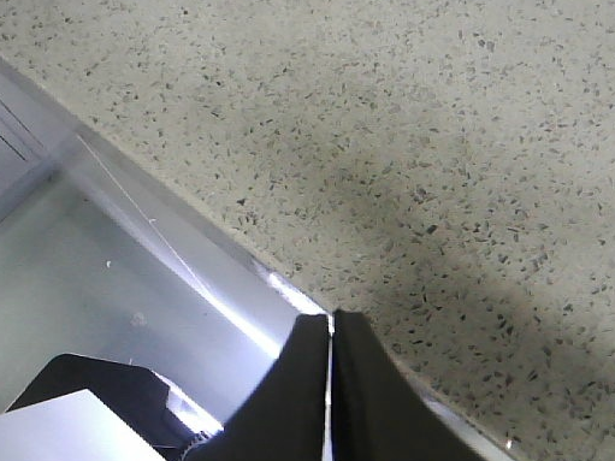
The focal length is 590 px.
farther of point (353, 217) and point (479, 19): point (479, 19)
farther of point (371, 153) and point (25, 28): point (25, 28)
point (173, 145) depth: 0.224 metres
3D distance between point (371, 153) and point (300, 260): 0.048 metres
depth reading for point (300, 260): 0.199 metres
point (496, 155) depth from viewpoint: 0.209 metres
